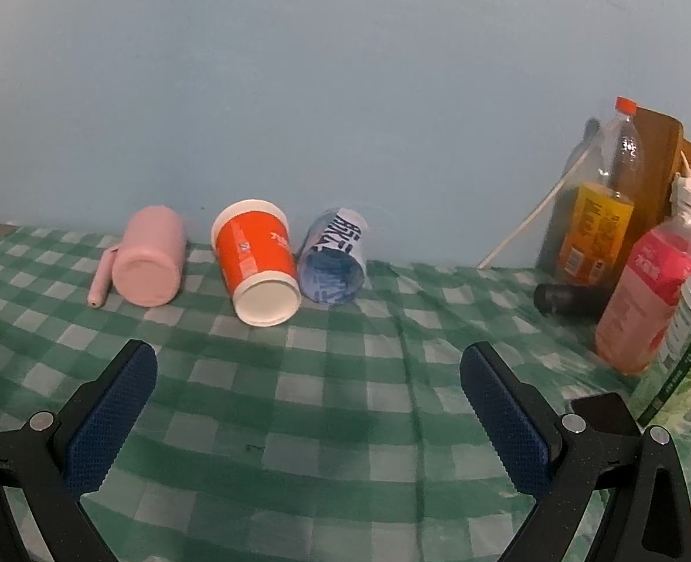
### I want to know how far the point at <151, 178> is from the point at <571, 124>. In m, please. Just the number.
0.567

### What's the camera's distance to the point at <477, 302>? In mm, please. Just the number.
405

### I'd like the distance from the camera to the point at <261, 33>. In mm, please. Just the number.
319

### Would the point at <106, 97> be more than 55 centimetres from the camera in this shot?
no

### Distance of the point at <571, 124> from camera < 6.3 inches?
no

